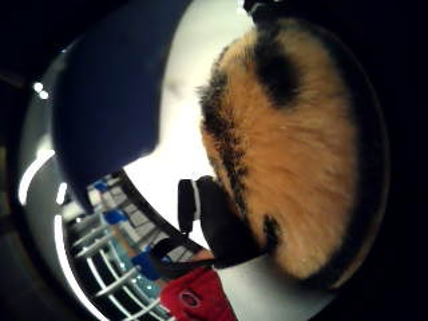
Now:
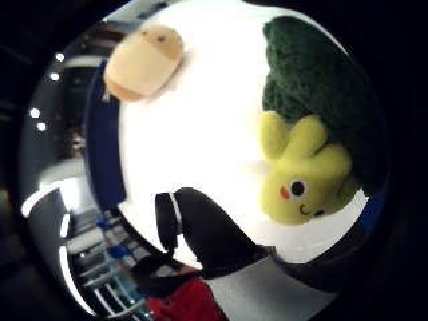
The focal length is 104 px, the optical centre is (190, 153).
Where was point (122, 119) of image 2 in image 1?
out of view
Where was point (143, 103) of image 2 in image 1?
out of view
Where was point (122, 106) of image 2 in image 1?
out of view
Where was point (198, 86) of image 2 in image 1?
out of view
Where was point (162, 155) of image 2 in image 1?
out of view
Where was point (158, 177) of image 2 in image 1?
out of view
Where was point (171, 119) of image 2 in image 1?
out of view
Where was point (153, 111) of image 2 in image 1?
out of view
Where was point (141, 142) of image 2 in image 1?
out of view
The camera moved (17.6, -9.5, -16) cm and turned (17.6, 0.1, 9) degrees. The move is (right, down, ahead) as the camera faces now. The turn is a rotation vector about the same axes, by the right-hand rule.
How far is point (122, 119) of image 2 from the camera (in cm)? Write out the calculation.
Match in image 1: out of view, so can't triangulate
Depth ≈ 23.4 cm
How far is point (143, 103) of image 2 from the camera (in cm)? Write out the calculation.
Match in image 1: out of view, so can't triangulate
Depth ≈ 18.0 cm
